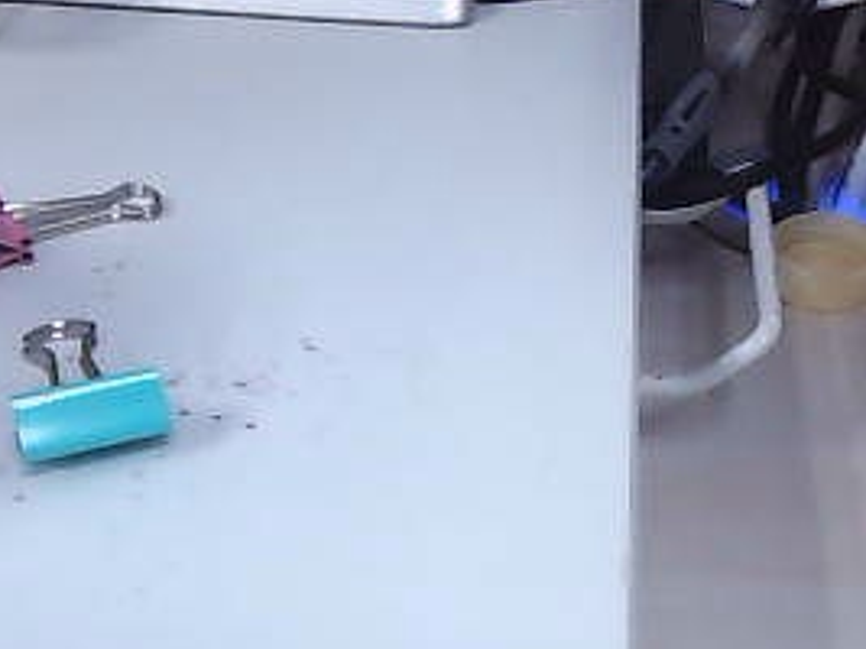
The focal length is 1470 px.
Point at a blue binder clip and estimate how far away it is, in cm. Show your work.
Pixel: (89, 413)
Endpoints: (12, 400), (151, 370)
Size in the image = √((151 - 12)² + (400 - 370)²) = 142 px
Physical size ≈ 2.4 cm
Depth = focal length × physical size / size in the image = 1470 × 2.4 / 142 = 24.8 cm
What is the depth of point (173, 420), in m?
0.270
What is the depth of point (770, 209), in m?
0.421
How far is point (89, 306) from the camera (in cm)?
30.0
